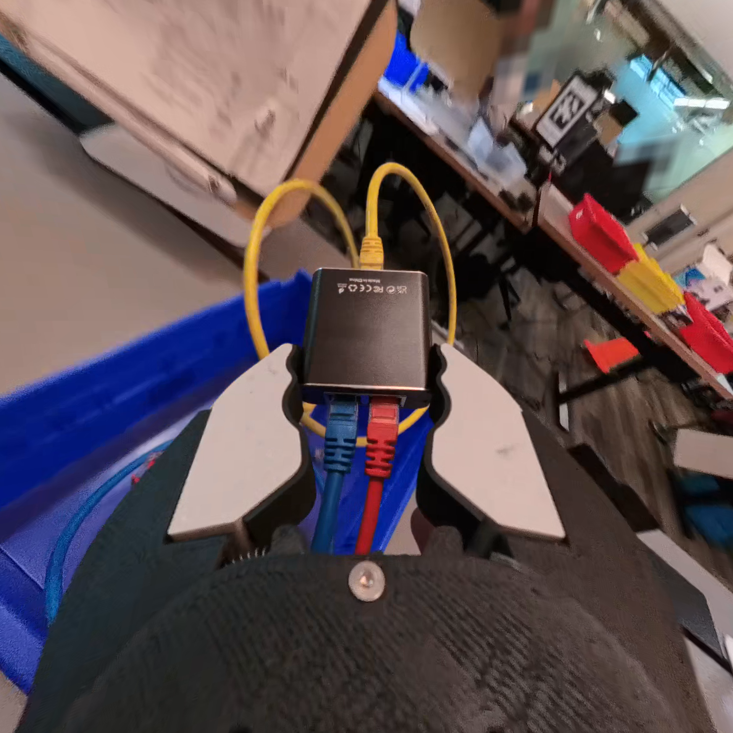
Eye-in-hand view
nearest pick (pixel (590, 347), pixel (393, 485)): pixel (393, 485)
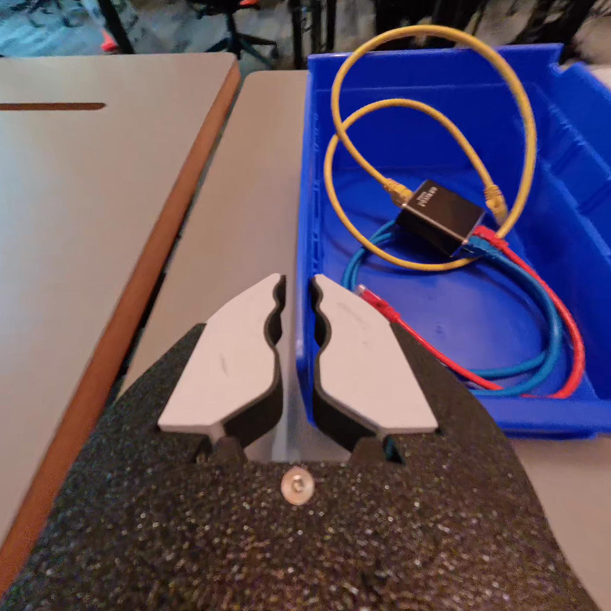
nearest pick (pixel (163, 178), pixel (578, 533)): pixel (578, 533)
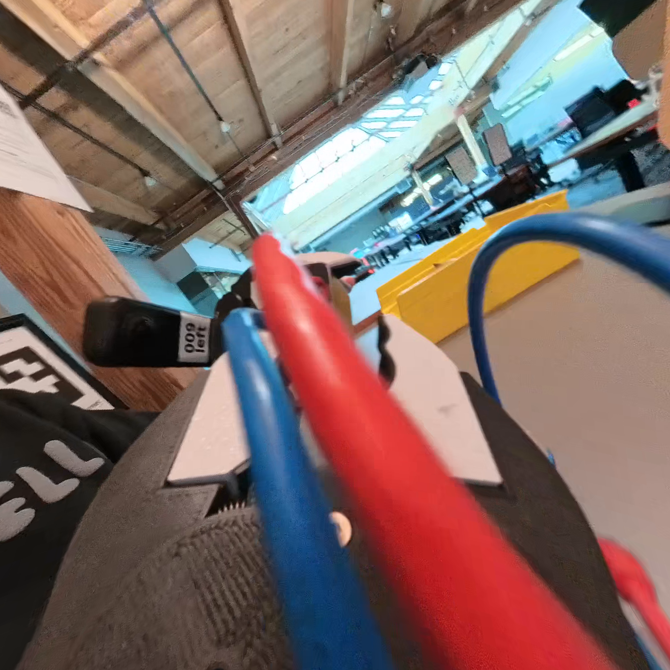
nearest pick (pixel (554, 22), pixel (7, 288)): pixel (7, 288)
